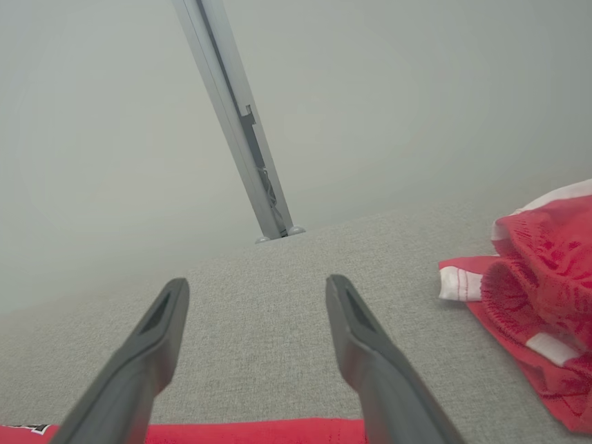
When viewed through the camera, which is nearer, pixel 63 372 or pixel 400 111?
pixel 63 372

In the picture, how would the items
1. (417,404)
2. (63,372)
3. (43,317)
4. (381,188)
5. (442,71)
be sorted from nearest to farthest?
(417,404)
(63,372)
(43,317)
(442,71)
(381,188)

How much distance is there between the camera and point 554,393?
6.64 inches

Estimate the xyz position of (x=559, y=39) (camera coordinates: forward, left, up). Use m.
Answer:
(0.590, -0.404, 0.281)

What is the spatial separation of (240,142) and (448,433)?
65.4 centimetres

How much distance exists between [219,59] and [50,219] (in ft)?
1.718

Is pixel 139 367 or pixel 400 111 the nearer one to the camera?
pixel 139 367

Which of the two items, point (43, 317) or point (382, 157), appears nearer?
point (43, 317)

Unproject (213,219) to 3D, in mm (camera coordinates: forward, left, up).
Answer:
(730, 181, 6)

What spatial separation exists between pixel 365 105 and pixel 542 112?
0.962 feet

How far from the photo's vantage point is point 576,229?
22.2 cm

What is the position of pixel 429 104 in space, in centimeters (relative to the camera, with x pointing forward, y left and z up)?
(63.4, -22.3, 19.8)

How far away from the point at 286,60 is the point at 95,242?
57.2 cm

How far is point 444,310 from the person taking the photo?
24.4 centimetres

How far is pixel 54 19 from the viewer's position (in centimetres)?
57.4

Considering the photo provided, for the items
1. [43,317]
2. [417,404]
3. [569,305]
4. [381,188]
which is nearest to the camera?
[417,404]

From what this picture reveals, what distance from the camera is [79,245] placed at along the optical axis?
0.756 metres

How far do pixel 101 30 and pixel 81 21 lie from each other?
0.037 m

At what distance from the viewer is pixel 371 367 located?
0.253 feet

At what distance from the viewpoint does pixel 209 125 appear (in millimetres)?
653

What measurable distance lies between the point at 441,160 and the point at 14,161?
2.848ft

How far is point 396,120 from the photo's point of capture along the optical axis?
0.646 metres

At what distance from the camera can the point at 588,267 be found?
0.195 m
